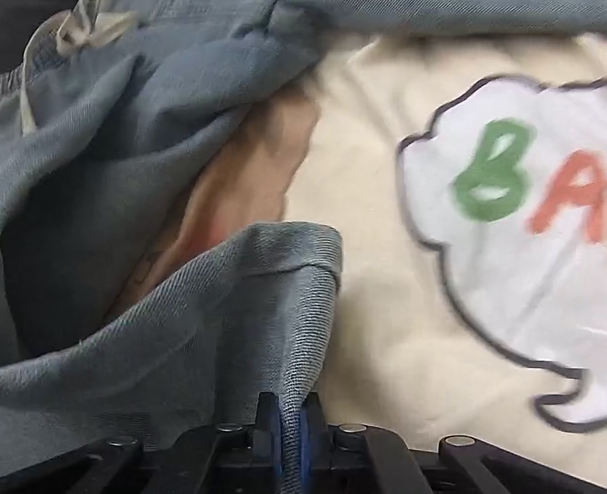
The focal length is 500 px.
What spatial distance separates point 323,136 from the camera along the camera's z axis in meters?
0.240

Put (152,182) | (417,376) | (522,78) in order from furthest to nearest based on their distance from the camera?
(152,182), (522,78), (417,376)

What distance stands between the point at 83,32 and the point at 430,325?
42.2 cm

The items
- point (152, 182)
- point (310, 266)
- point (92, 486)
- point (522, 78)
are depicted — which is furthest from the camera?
point (152, 182)

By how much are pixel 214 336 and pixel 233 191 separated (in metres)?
0.117

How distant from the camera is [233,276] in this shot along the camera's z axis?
5.93 inches

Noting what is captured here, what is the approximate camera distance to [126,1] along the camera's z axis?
1.313 feet

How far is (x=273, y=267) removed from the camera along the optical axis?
15.0 centimetres

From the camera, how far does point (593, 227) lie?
6.56 inches

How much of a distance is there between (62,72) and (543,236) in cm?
41.6

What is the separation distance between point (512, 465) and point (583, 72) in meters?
0.194

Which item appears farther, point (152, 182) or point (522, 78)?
point (152, 182)

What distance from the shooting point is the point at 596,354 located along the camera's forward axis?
0.150m

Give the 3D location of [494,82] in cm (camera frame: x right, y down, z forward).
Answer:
(9.0, -8.0, 21.6)

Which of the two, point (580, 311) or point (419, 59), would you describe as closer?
point (580, 311)

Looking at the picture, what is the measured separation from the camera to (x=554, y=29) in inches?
8.25

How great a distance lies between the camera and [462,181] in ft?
0.655

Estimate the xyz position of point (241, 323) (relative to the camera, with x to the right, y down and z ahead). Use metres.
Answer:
(-0.019, 0.024, 0.153)

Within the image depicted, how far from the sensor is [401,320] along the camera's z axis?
189 mm

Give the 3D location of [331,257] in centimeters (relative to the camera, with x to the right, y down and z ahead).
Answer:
(0.8, 0.3, 14.7)

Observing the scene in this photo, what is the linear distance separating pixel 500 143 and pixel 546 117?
2.7 cm

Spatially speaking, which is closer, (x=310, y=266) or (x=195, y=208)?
(x=310, y=266)

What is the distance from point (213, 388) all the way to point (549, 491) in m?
0.116
